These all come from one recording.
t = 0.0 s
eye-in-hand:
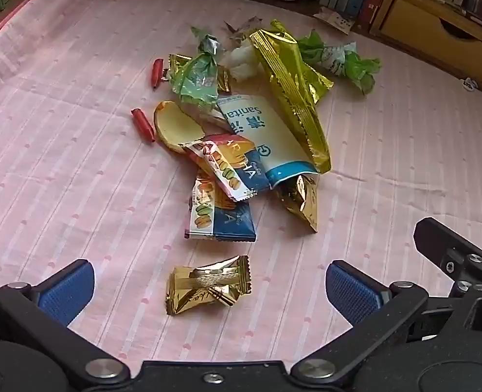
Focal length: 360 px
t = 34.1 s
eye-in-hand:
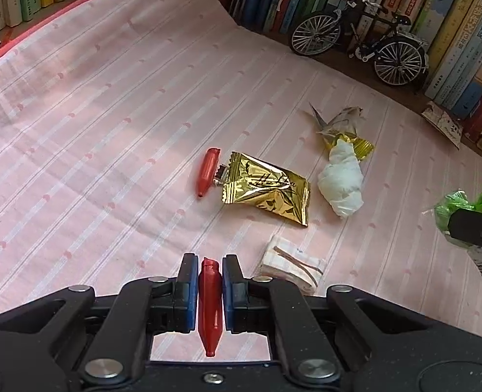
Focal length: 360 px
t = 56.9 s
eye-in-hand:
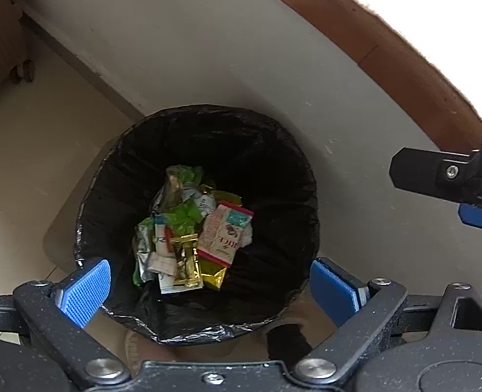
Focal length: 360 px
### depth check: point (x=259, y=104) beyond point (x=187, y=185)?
no

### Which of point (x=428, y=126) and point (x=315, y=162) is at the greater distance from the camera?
point (x=315, y=162)

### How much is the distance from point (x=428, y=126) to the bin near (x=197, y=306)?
380 mm

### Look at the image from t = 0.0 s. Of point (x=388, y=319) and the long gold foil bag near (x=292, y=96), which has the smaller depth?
point (x=388, y=319)

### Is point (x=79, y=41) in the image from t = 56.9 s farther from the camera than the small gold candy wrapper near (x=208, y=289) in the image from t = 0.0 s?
yes

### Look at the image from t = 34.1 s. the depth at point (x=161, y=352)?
205 mm

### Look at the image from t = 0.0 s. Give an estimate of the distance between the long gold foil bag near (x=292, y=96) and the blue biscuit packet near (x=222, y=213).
112 mm

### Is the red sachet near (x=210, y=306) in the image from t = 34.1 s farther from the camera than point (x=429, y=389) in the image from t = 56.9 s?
yes

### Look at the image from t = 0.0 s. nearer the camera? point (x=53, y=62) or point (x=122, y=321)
point (x=122, y=321)

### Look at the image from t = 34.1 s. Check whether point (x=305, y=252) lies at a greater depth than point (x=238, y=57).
no

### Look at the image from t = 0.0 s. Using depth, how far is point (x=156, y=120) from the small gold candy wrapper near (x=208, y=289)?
168 mm

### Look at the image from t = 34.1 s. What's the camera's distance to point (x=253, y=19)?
407 mm

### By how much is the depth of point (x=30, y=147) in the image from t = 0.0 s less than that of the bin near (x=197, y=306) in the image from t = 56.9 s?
180 mm

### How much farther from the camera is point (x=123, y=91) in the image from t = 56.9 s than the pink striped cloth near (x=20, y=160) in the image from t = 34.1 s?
436 mm

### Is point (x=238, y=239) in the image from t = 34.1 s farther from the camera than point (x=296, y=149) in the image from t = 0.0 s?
no

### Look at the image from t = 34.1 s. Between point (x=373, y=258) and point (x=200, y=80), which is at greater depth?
point (x=200, y=80)

